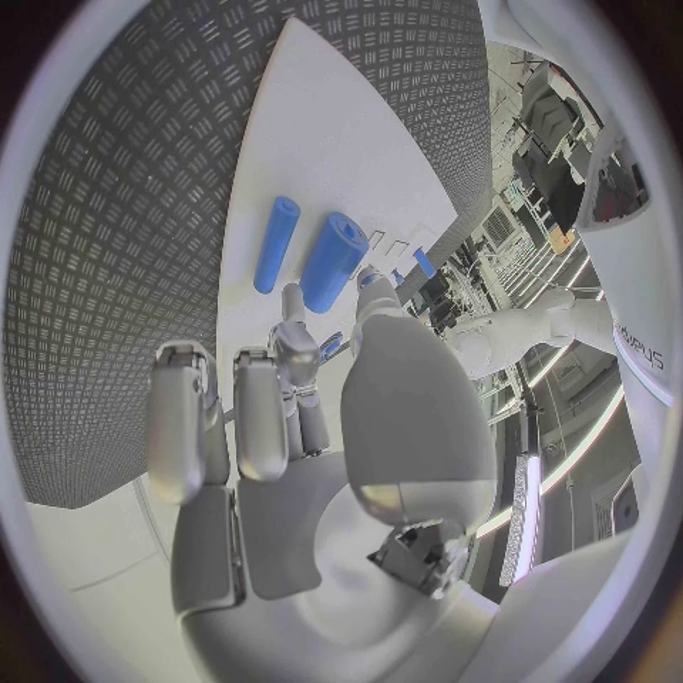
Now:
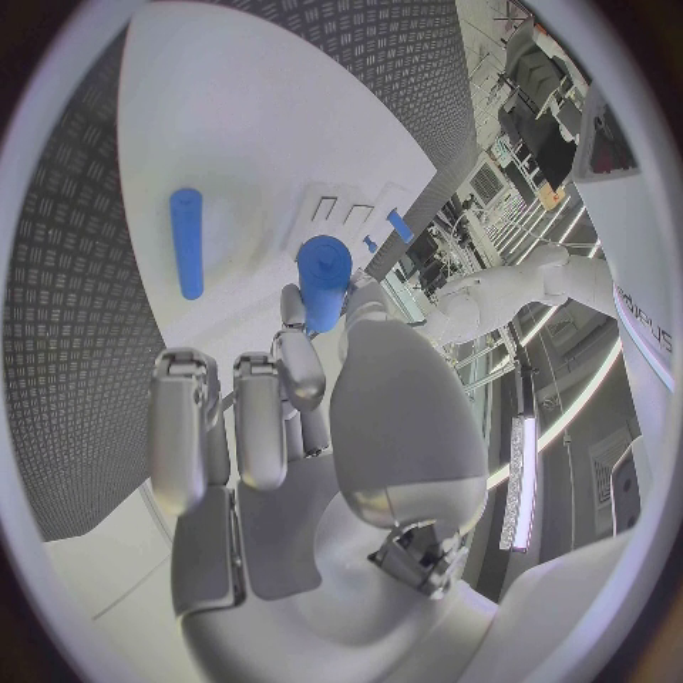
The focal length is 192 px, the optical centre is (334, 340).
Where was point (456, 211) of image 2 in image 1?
[469, 253]
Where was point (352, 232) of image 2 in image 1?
[387, 263]
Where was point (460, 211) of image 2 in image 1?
[474, 253]
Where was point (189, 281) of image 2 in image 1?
[269, 273]
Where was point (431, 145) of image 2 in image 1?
[456, 193]
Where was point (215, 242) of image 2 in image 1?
[288, 247]
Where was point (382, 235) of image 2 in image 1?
[407, 269]
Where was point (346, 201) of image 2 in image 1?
[390, 236]
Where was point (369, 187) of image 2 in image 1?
[405, 225]
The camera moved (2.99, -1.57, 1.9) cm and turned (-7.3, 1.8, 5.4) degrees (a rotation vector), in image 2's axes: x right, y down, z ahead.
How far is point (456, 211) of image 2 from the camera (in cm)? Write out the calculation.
Same point in image 1: (469, 253)
Lens distortion: too large to triangulate
Estimated depth ≈ 57.9 cm
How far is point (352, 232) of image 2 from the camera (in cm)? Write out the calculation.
Same point in image 1: (387, 263)
Lens distortion: too large to triangulate
Estimated depth ≈ 21.2 cm
